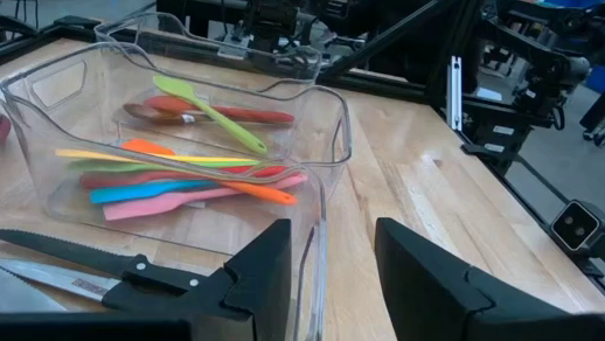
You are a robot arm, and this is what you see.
Estimate depth: point (188, 99). Give it in inches.

19 inches

please estimate depth for point (551, 49)
Give it in inches.

30 inches

hey which is further back, point (515, 153) or point (450, 166)

Point (515, 153)

Estimate depth: point (278, 183). Give it in inches.

14 inches

Work out how far point (450, 166) is from point (257, 290). Give it in inches.

21 inches

What distance is there between point (278, 183) and point (551, 49)? Give it in inches.

28 inches

